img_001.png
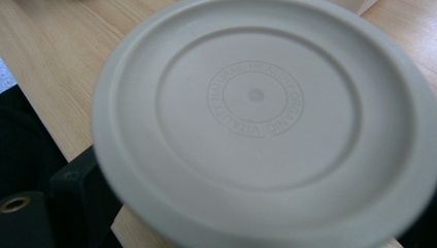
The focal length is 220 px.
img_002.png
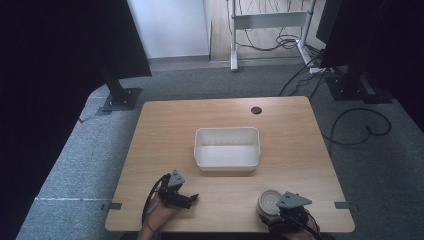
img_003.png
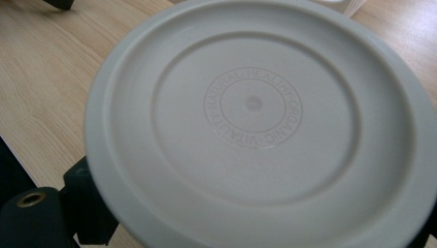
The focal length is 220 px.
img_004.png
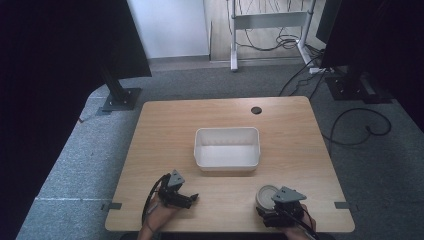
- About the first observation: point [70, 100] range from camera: 162 mm
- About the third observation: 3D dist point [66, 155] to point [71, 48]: 108 mm
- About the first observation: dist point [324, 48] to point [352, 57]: 8 mm
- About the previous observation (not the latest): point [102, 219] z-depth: 64 mm
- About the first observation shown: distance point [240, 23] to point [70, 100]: 147 mm
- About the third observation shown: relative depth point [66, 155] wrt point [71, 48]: -53 mm
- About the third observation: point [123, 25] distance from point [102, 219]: 205 mm
